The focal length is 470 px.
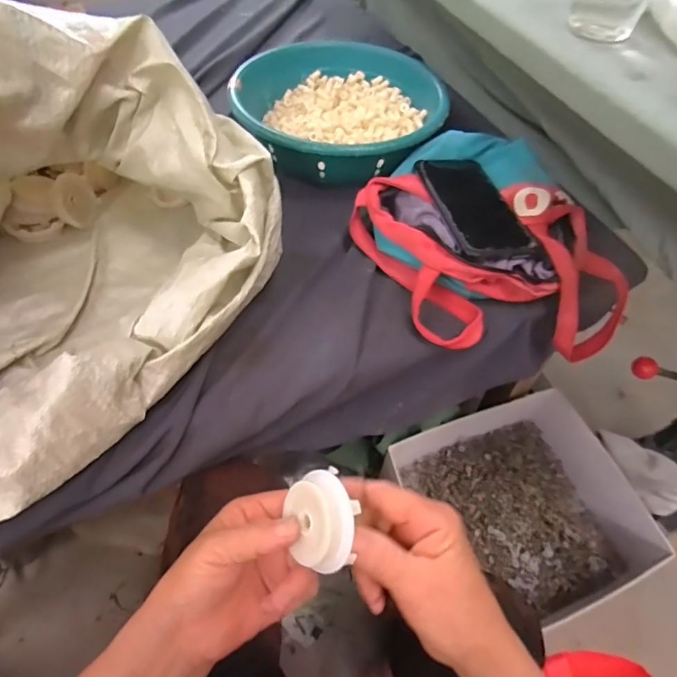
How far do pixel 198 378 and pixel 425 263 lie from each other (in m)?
0.236

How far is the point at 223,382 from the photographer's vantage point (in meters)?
0.413

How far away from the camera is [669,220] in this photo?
0.513 metres

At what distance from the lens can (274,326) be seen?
1.473ft

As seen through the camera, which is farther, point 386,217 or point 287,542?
point 386,217

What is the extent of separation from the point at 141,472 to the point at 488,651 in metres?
0.287

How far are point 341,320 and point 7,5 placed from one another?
0.338m

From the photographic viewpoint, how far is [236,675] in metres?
0.421

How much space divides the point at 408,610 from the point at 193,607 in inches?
5.00

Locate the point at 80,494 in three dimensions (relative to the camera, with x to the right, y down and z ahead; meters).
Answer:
(-0.206, 0.125, 0.374)

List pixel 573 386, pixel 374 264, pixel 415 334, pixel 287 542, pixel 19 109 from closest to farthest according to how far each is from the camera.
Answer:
pixel 287 542 → pixel 19 109 → pixel 415 334 → pixel 374 264 → pixel 573 386

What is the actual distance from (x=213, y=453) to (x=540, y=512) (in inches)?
20.40

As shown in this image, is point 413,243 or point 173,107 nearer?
point 173,107

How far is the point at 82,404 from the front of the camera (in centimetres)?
33.1

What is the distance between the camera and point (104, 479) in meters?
0.379

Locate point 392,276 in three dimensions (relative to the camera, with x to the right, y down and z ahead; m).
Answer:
(0.057, -0.065, 0.493)

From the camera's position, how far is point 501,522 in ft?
2.206

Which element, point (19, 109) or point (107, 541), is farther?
point (107, 541)

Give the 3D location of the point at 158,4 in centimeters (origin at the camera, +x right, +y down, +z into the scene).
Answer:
(-34.3, -63.6, 88.9)

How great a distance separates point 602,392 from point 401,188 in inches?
31.35

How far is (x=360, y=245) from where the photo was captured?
49.9 centimetres

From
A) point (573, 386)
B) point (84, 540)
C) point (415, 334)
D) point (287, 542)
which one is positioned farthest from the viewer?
point (573, 386)

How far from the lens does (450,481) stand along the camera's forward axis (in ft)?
2.373
